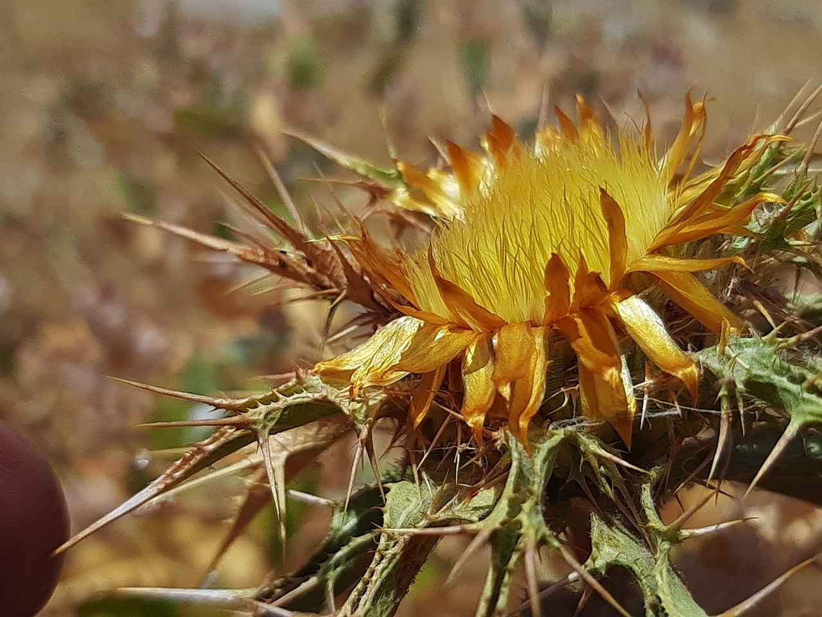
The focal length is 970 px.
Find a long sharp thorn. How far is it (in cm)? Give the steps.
Position in the image: (167, 479)
Edges: (52, 554), (245, 432)
Apparent size = √((245 − 52)² + (554 − 432)²) = 228 px
Actual size ≈ 1.2 cm
Depth = focal length × actual size / apparent size = 970 × 1.2 / 228 = 5.1 cm
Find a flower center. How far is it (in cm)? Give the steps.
Position in the image: (542, 223)
Edges: (413, 290), (655, 164)
Apparent size = √((655 − 413)² + (290 − 164)²) = 273 px
Actual size ≈ 1.6 cm
Depth = focal length × actual size / apparent size = 970 × 1.6 / 273 = 5.7 cm
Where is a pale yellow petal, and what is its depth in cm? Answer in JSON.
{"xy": [529, 387], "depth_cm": 5.1}
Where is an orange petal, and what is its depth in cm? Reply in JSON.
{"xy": [601, 369], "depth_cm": 5.1}
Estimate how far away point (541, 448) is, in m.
0.05
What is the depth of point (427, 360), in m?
0.05
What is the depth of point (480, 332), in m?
0.06
